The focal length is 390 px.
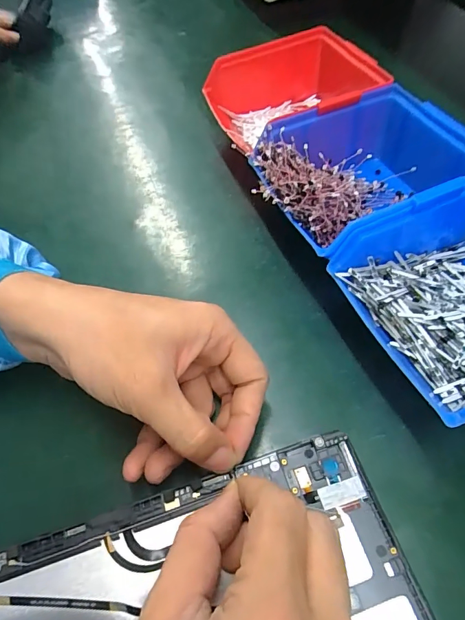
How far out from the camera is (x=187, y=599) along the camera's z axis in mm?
141

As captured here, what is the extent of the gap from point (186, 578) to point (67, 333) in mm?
116

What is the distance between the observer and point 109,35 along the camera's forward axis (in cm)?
54.3

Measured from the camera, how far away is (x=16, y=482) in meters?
0.235

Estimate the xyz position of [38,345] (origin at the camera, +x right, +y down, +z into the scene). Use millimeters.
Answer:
(-99, 18, 203)

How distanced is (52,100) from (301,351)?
43.5 centimetres

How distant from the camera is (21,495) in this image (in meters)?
0.231

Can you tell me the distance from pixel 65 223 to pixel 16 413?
0.553ft

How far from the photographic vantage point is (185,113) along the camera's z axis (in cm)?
43.5

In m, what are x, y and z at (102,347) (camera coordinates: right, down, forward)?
(-0.060, 0.018, 0.182)

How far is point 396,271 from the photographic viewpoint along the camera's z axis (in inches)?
10.68

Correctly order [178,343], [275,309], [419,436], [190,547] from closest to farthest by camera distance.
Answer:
[190,547] → [178,343] → [419,436] → [275,309]

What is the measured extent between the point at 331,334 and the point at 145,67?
0.424 meters

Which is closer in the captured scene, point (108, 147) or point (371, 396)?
point (371, 396)

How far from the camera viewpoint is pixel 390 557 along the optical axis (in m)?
0.176

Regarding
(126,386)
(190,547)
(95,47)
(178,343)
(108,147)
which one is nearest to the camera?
(190,547)

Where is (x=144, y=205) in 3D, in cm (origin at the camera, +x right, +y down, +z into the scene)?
(-7.8, -9.3, 35.2)

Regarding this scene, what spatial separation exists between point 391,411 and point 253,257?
0.152 metres

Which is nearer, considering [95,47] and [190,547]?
[190,547]

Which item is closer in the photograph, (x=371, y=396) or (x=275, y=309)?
(x=371, y=396)

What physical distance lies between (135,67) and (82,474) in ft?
1.552

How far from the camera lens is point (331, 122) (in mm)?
314

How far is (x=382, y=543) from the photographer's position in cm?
17.9
